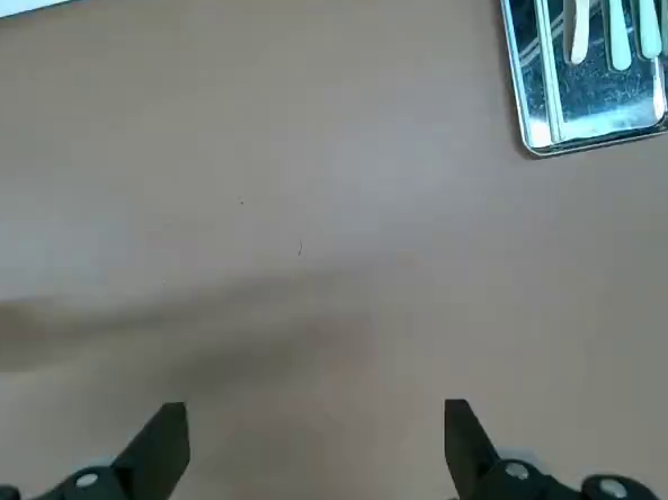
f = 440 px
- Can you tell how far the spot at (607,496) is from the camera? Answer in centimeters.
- 8.6 centimeters
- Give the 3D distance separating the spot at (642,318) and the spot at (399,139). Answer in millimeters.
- 400 millimeters
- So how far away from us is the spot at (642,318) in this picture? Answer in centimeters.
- 56.4 centimeters
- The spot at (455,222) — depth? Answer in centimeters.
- 56.8 centimeters
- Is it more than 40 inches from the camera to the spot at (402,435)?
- No
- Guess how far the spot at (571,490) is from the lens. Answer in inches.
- 3.8 inches
